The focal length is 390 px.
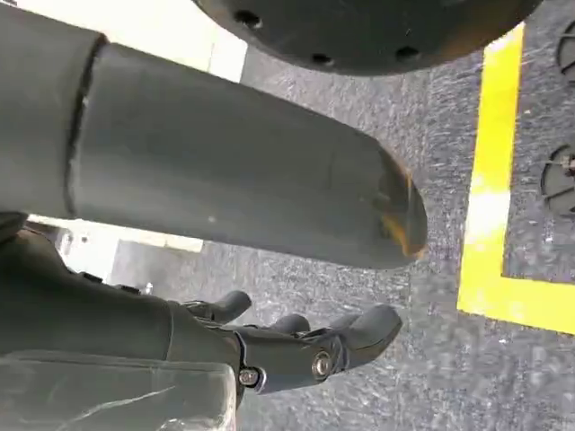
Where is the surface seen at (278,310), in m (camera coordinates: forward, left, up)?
(0.899, 0.020, -0.219)

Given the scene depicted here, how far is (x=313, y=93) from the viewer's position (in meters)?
0.984

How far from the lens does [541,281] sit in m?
0.488

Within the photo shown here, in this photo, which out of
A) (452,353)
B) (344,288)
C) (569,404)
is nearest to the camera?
(569,404)

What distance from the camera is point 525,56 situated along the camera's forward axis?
56.6cm

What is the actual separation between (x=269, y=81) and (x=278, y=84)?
0.059 metres

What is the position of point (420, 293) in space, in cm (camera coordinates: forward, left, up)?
(62.0, -21.2, -12.5)

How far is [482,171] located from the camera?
0.584 metres

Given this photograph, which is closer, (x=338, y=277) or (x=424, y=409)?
(x=424, y=409)

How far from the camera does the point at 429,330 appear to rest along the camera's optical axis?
1.941 feet

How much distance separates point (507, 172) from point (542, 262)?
136 millimetres

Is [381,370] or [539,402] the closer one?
[539,402]

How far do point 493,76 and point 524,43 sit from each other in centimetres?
5.8

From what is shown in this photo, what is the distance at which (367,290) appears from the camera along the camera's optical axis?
0.709m

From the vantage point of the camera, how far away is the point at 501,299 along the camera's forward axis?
0.520 meters

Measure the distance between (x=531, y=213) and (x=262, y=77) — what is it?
0.927 metres

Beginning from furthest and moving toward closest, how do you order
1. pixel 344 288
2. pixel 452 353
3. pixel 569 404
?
pixel 344 288, pixel 452 353, pixel 569 404

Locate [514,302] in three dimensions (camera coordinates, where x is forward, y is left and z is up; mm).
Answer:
(507, -300, -115)

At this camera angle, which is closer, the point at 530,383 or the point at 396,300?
the point at 530,383

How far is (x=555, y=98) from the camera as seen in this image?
0.520 m

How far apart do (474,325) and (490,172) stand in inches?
8.81

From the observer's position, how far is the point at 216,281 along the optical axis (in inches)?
45.86

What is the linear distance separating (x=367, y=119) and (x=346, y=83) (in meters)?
0.136
